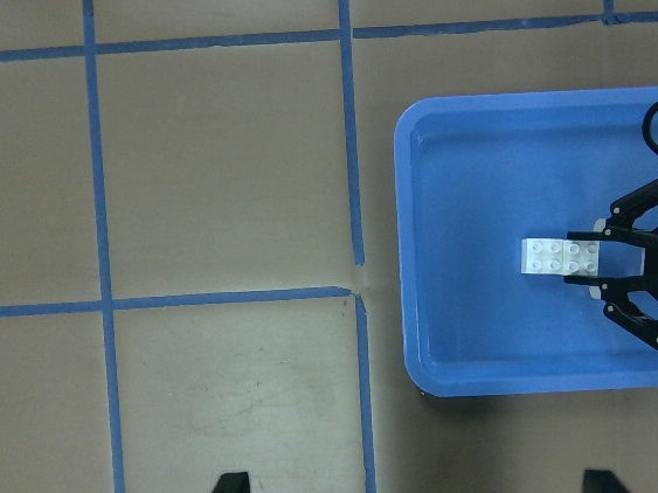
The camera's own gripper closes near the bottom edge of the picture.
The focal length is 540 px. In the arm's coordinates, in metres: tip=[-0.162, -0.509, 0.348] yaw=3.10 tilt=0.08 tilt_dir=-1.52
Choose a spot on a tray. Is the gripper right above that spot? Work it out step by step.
Tray: at (497, 169)
Where the gripper would land: (393, 332)
Gap right in the image ≈ 0.100 m
Gap up in the image ≈ 0.154 m
Image right, in the arm's axes = (cos(yaw), sin(yaw)) = (cos(3.10), sin(3.10)) = (-0.999, 0.042)
Image up, in the arm's axes = (-sin(yaw), cos(yaw)) = (-0.042, -0.999)
Move = gap right × image right + gap up × image up = 0.100 × (-0.999, 0.042) + 0.154 × (-0.042, -0.999) = (-0.106, -0.150) m
Target = tip + move = (-0.162, -0.509) + (-0.106, -0.150) = (-0.268, -0.659) m
Length of the move = √((-0.106)² + (-0.150)²) = 0.184 m
Lined up (within 0.02 m)? 0.184 ≥ 0.02, so no
